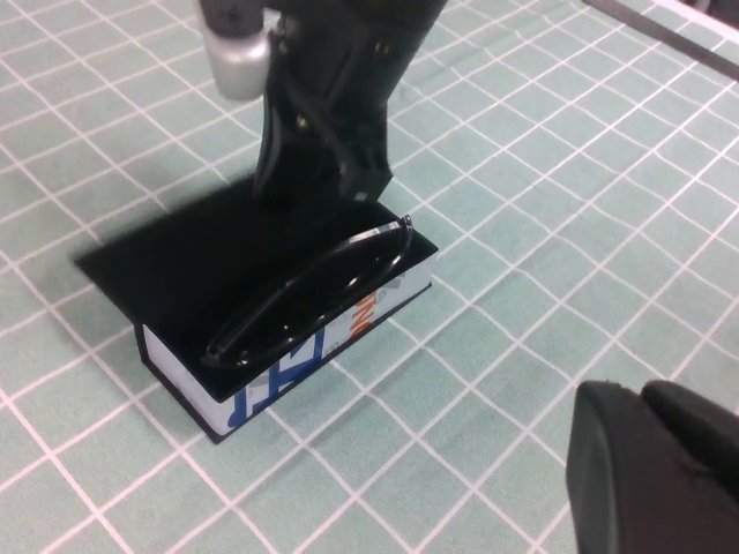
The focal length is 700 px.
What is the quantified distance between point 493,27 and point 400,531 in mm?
488

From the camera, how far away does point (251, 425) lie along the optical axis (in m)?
0.37

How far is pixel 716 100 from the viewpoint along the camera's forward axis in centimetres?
61.7

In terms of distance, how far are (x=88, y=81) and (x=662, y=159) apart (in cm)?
44.6

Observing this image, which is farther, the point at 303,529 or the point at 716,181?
the point at 716,181

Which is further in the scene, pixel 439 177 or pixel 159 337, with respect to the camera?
pixel 439 177

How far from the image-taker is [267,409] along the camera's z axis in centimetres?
37.4

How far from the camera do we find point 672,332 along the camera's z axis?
444 mm

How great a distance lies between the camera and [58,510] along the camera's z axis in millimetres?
327

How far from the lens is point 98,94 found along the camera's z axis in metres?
0.52

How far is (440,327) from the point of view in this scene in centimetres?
42.3

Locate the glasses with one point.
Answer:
(312, 298)

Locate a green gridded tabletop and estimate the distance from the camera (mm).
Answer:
[554,209], 503 mm

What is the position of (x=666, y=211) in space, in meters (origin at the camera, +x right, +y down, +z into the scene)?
(0.221, -0.056, 0.516)

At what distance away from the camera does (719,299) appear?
46.7cm

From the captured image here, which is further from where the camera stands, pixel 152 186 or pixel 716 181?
pixel 716 181

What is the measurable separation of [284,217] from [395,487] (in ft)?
0.51

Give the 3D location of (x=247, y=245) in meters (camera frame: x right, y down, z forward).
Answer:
(-0.062, -0.023, 0.370)

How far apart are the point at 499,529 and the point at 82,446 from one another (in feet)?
0.69
